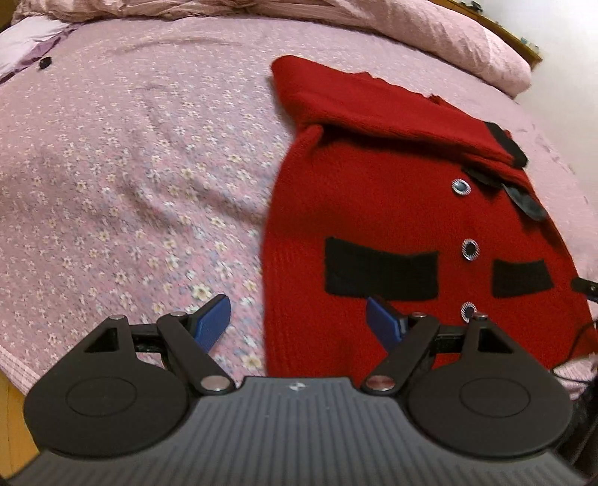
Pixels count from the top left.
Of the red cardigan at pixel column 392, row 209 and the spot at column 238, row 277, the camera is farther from the red cardigan at pixel column 392, row 209.
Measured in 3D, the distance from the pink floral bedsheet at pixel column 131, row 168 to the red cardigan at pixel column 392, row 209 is 23.4 cm.
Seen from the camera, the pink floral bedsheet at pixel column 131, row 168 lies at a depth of 20.3 cm.
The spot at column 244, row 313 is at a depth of 17.3 cm.
